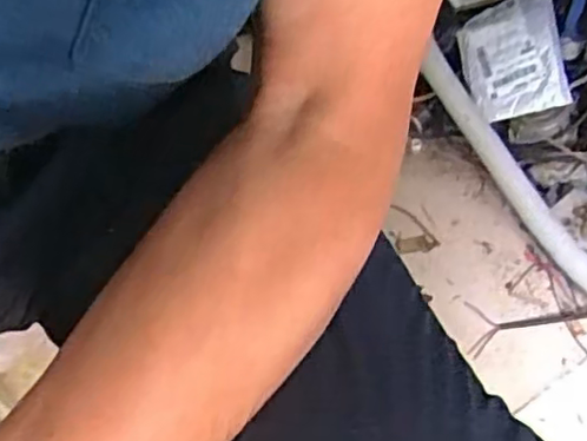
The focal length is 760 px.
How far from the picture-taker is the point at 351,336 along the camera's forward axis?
12.31 inches

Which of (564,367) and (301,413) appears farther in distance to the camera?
(564,367)

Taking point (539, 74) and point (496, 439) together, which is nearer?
point (496, 439)

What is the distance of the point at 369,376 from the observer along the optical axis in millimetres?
299

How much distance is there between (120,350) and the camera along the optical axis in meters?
0.285

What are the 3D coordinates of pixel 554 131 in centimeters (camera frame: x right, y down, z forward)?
(32.2, -11.0, 91.4)

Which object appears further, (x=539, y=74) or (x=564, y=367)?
(x=539, y=74)

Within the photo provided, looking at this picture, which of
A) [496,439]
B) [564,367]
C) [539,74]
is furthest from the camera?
[539,74]

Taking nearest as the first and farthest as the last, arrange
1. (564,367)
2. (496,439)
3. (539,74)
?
(496,439) → (564,367) → (539,74)

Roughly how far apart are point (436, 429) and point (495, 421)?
34 mm

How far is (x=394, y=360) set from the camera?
30.3 cm

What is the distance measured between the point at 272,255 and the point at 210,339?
1.53 inches

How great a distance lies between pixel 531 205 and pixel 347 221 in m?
0.681

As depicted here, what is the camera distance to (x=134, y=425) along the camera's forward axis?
10.88 inches

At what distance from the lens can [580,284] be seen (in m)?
0.869

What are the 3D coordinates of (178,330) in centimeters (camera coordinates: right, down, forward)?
(-4.2, 4.1, 28.5)

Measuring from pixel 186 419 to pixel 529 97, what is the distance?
0.754 m

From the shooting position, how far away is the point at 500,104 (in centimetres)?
93.8

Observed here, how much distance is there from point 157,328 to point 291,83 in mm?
109

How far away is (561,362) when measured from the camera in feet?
2.725

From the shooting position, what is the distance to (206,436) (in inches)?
11.46

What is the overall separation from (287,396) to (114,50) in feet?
0.481

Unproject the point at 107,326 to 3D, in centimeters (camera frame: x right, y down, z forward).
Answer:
(-7.0, 4.0, 29.4)
